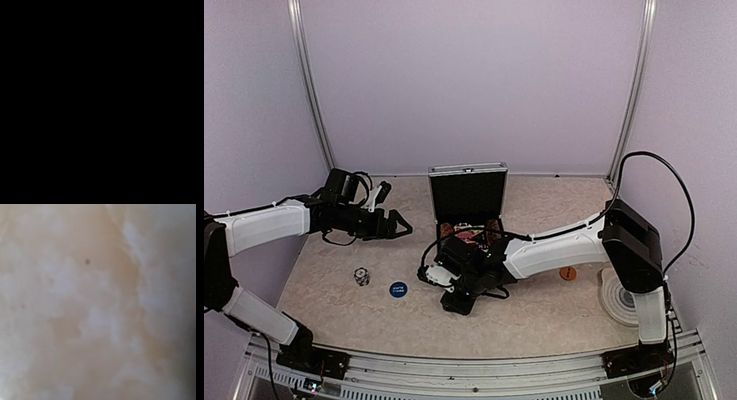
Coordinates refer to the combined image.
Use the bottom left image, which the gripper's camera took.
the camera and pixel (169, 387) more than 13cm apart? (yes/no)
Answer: no
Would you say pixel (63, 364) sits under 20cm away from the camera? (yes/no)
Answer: yes
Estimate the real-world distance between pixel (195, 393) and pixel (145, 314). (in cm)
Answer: 3.6
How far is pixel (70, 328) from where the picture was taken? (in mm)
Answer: 97
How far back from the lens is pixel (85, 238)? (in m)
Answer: 0.099
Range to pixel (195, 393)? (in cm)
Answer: 9.9
